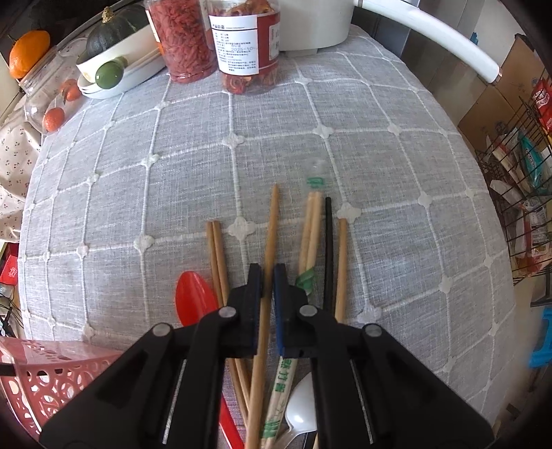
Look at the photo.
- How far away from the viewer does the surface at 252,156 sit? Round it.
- 15 cm
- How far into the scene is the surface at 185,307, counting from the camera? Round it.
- 11 cm
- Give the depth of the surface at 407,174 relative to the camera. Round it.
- 14 cm
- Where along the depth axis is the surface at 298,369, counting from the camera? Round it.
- 10 cm
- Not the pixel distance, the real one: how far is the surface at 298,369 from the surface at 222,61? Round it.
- 24 cm
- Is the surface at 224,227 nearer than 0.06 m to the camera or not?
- Nope
